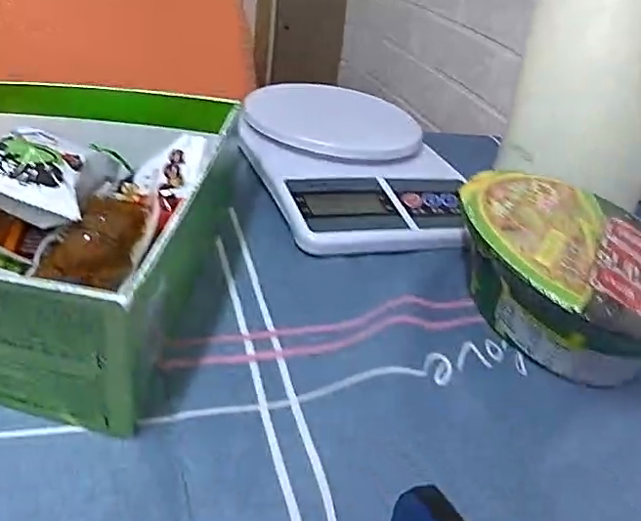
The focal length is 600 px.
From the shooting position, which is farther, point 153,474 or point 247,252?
point 247,252

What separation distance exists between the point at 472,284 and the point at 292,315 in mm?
112

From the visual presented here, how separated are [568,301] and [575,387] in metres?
0.06

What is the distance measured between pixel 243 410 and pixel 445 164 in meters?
0.28

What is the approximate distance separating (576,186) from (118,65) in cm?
52.6

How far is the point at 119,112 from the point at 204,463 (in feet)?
0.78

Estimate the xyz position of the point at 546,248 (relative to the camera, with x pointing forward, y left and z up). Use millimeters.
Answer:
(307, -123, 8)

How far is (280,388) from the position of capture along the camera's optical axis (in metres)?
0.26

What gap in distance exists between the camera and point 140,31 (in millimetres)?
673

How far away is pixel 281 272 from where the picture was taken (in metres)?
0.33

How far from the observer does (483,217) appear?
31.6 cm

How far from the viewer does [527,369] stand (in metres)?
0.30

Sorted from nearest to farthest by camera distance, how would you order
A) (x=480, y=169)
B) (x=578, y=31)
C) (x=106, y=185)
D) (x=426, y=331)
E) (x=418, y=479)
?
(x=418, y=479)
(x=106, y=185)
(x=426, y=331)
(x=578, y=31)
(x=480, y=169)

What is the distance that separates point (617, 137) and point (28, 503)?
0.43 metres

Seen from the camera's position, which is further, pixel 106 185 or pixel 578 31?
pixel 578 31

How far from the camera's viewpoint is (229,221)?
364mm

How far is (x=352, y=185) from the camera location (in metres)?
0.39

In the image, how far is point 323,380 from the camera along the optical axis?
264mm

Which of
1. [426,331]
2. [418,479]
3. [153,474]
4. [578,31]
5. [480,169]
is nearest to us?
[153,474]

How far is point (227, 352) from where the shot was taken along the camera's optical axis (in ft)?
0.88

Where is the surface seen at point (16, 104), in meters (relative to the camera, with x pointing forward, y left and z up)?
(0.354, 0.195, 0.110)

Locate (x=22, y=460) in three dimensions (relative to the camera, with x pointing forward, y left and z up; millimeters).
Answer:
(195, 109, -75)

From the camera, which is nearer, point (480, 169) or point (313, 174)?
point (313, 174)
